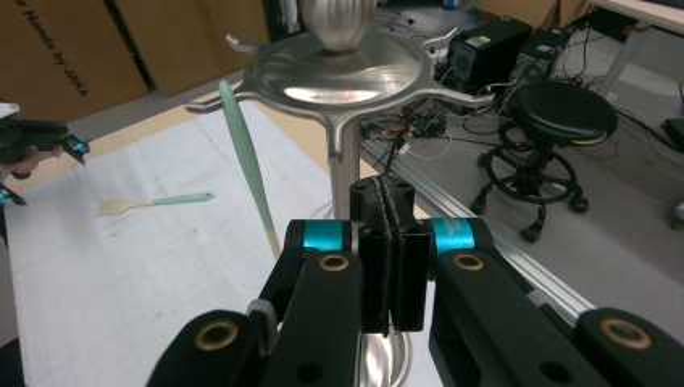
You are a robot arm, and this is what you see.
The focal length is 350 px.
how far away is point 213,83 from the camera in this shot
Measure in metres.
2.06 m
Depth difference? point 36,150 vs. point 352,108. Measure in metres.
0.41 m
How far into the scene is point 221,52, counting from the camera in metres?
2.02 m
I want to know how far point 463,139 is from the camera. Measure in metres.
1.67 m
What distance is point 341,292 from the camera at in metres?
0.06 m
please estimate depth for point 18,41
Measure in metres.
1.54 m
